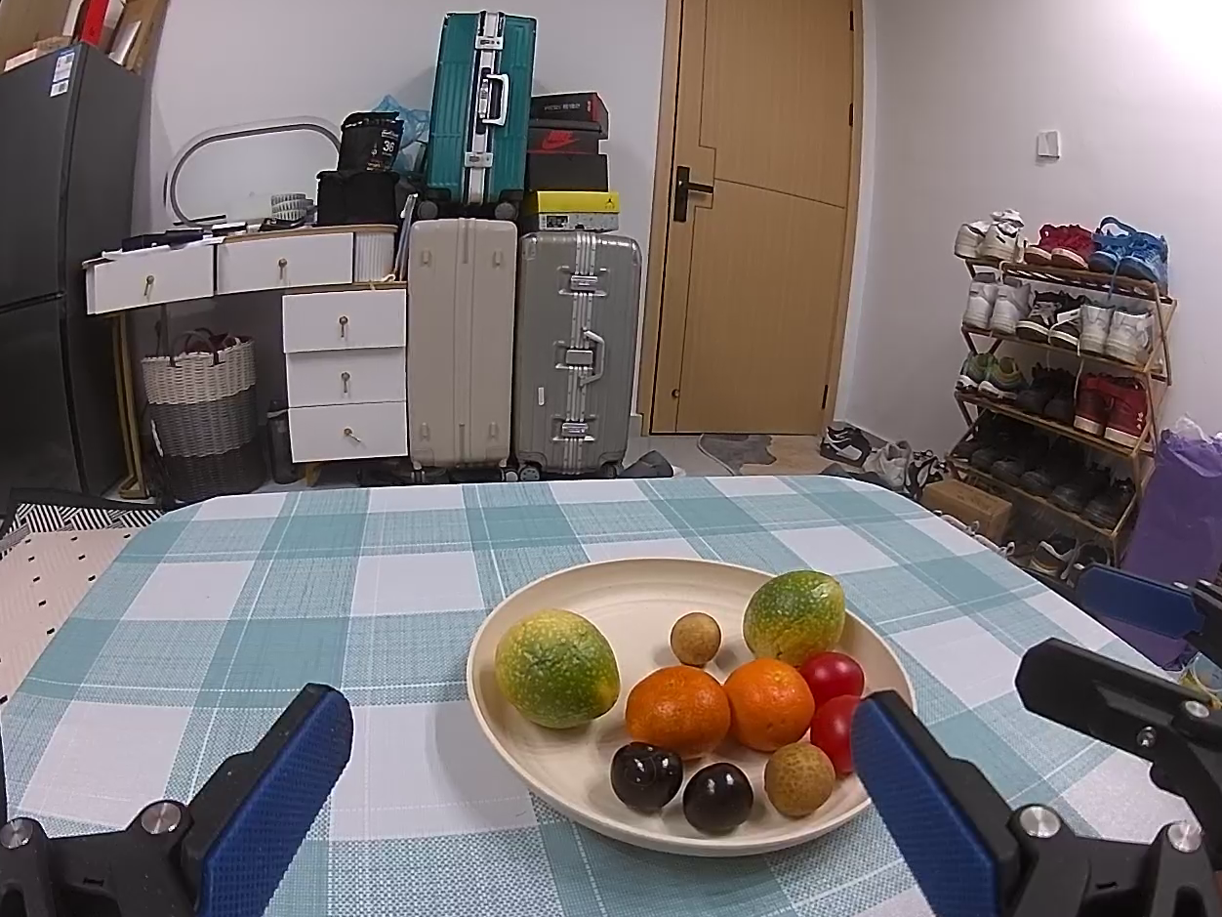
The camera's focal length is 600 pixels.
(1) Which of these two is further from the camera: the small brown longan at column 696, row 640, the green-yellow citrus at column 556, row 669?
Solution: Between the small brown longan at column 696, row 640 and the green-yellow citrus at column 556, row 669, the object deeper in the scene is the small brown longan.
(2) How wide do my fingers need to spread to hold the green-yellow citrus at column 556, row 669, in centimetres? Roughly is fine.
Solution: The true width of the green-yellow citrus at column 556, row 669 is 6 centimetres.
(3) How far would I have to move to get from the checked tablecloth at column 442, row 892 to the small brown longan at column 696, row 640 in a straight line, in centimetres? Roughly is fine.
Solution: The distance separating the checked tablecloth at column 442, row 892 and the small brown longan at column 696, row 640 is roughly 20 centimetres.
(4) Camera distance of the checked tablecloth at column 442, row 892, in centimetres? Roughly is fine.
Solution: In this image, the depth of the checked tablecloth at column 442, row 892 is roughly 20 centimetres.
